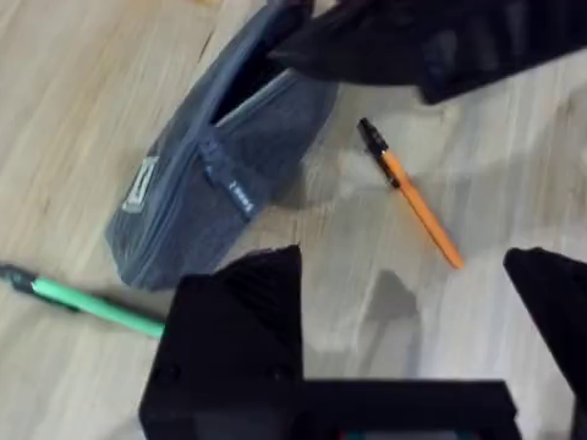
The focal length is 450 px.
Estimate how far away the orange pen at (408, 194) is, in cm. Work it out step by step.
True span: about 14.5 cm
Edge pixels: (360, 121), (458, 268)
Span in the image = sqrt((458 - 360)^2 + (268 - 121)^2) = 177 px
Distance from the camera = focal length * true span / span in the image = 450 * 14.5 / 177 = 36.9 cm
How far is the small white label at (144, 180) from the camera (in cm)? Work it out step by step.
True span: about 3.7 cm
Edge pixels: (130, 212), (155, 156)
Span in the image = sqrt((155 - 130)^2 + (212 - 156)^2) = 61 px
Distance from the camera = focal length * true span / span in the image = 450 * 3.7 / 61 = 27.3 cm
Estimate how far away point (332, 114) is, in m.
0.37
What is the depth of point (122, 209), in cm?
28.6
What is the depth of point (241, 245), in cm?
33.2
